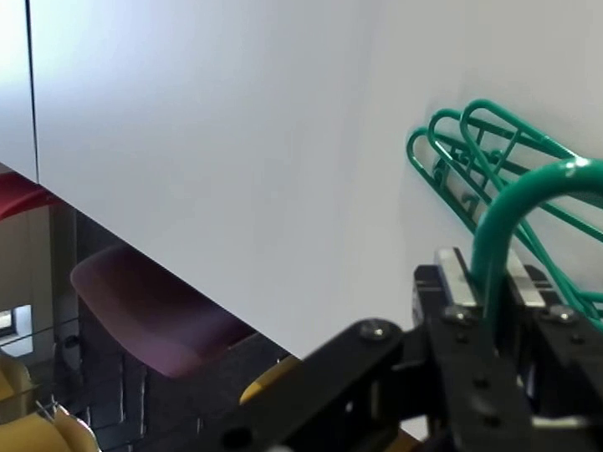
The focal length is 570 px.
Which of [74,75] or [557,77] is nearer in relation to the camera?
[557,77]

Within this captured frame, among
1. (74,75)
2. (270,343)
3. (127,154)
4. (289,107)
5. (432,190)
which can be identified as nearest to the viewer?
(432,190)

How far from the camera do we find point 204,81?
90.2cm

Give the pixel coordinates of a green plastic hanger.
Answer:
[580,172]

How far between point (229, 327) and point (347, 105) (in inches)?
24.31

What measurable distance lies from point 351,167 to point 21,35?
1042mm

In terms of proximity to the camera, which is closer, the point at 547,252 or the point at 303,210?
the point at 547,252

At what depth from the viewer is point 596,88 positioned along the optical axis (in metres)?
0.479

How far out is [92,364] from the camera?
3.357m

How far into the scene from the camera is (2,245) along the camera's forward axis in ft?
10.920

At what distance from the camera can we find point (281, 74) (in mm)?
773

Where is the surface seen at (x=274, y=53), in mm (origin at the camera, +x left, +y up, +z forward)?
(34, 233, 776)

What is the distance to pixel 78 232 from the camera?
3235 millimetres

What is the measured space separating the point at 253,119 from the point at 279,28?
0.135 metres

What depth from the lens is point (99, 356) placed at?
326.4 centimetres

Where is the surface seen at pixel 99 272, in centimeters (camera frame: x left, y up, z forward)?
(44.6, -10.4, 133.5)

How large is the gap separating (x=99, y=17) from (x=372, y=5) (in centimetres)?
66.3

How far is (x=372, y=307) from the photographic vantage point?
2.381 ft
